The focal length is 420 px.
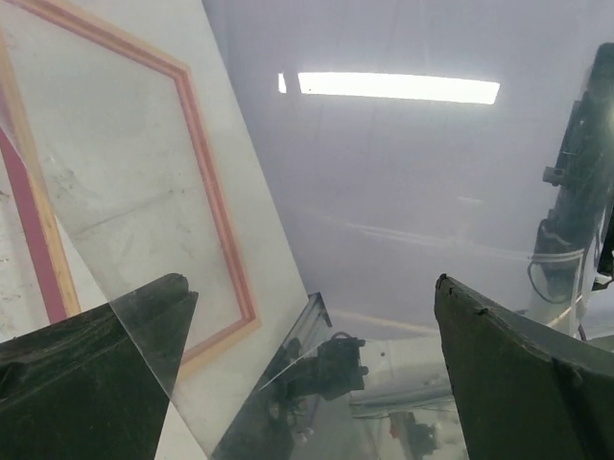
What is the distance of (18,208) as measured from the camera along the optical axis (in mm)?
368

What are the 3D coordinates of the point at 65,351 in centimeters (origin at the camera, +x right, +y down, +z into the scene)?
(-4.6, 2.3, 8.1)

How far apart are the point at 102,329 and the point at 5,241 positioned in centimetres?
32.5

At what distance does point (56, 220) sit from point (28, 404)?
0.381 m

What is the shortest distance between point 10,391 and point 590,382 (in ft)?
0.293

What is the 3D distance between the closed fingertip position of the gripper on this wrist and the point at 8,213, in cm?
33.0

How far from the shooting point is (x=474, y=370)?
105mm

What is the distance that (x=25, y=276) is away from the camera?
0.355 m

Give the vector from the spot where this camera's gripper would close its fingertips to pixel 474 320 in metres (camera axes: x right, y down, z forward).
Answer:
(0.042, 0.005, -0.044)

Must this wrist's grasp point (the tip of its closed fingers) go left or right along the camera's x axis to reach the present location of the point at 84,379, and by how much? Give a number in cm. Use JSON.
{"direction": "left", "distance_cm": 4.7}

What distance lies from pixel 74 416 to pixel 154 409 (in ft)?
0.129

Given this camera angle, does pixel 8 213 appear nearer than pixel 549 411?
No

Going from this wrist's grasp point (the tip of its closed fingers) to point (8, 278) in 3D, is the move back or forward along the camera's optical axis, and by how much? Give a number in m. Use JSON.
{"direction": "forward", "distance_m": 0.193}

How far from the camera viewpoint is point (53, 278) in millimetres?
379

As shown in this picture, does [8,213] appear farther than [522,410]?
Yes

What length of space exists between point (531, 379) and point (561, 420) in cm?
1.0

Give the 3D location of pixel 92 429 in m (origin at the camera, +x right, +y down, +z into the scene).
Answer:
(-0.045, 0.042, 0.088)

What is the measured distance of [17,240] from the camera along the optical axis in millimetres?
359

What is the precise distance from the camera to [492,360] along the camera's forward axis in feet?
0.305

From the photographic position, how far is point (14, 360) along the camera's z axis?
2.73 inches

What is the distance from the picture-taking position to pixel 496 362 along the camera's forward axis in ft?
0.300

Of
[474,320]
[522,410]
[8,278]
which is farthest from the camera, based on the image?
[8,278]

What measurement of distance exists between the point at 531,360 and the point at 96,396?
89mm

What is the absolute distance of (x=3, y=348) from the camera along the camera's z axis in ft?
0.274

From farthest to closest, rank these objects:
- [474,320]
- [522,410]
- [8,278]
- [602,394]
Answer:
[8,278], [474,320], [522,410], [602,394]

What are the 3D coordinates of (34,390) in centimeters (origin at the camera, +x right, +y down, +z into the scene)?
(-4.6, 2.7, 7.1)
